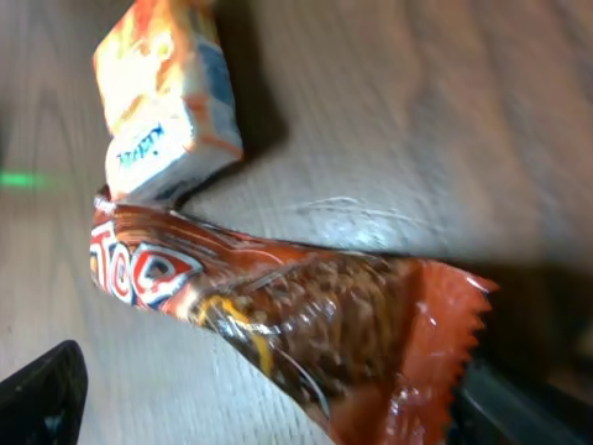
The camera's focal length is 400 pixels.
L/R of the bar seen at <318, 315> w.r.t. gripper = Right.
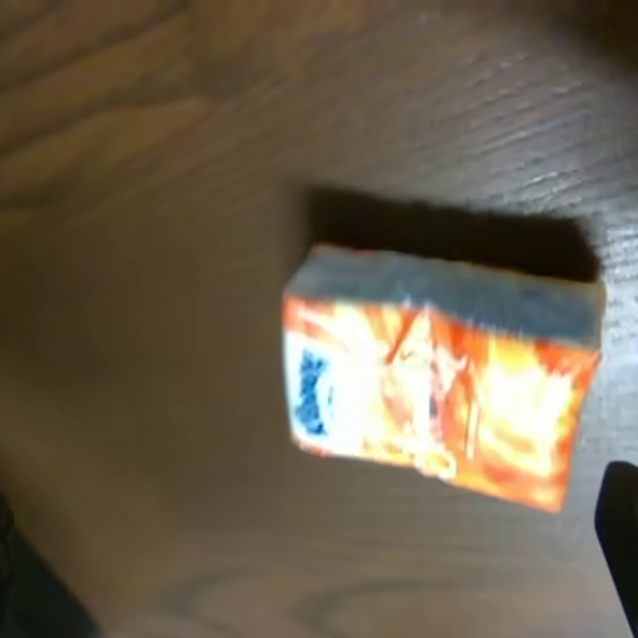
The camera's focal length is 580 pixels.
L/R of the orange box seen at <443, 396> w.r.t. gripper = Right.
